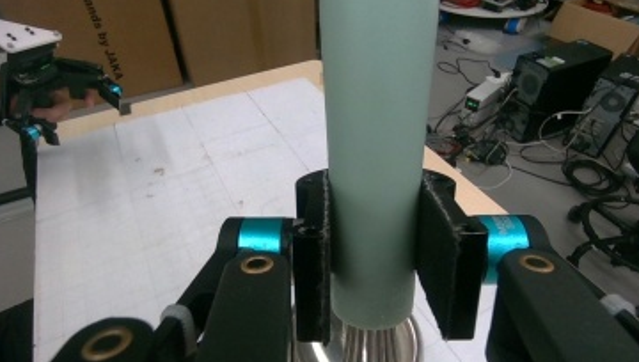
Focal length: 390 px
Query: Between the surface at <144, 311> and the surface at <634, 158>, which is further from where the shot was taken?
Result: surface at <634, 158>
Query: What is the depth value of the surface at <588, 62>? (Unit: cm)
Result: 152
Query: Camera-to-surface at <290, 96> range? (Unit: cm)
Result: 78
